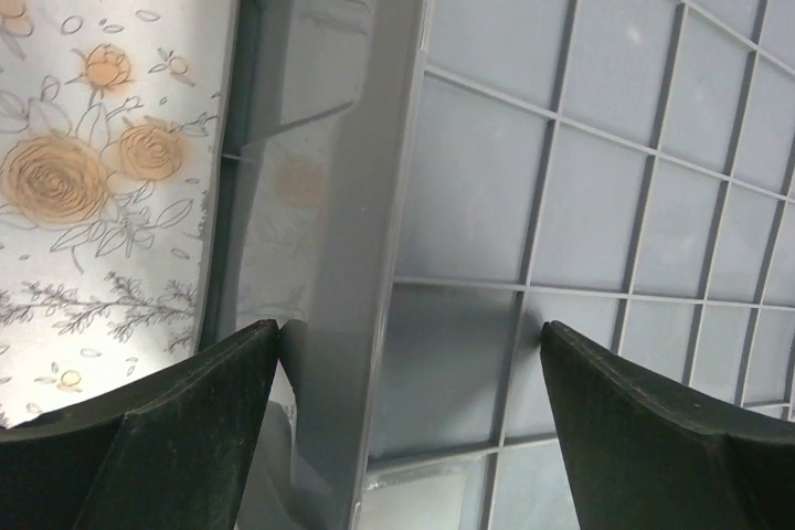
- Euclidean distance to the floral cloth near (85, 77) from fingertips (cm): 19
